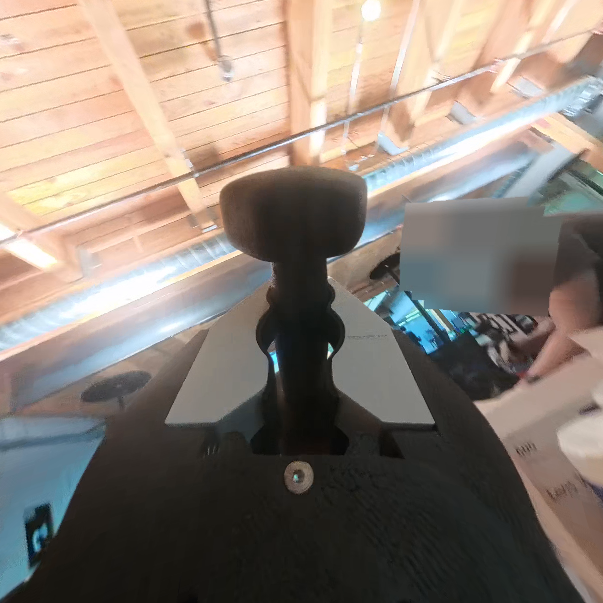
(1) camera to the surface at (x=331, y=419) longer than camera to the surface at (x=119, y=494)? Return JSON.
Solution: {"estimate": true}
(2) what depth is the surface at (x=305, y=92) at
Use inches. A rough figure will do. Return JSON.
Solution: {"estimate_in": 81}
(3) Estimate the camera's range to the surface at (x=338, y=419). Use inches. A rough figure will do. Return JSON.
Solution: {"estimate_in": 3}
(4) How far from the camera would you say the surface at (x=356, y=165) is (inches)? A rough figure will do. Return JSON.
Solution: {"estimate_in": 121}
(5) how far apart the surface at (x=338, y=419) and the surface at (x=119, y=494)
Use inches. A rough figure will do. Return JSON.
Solution: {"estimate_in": 2}
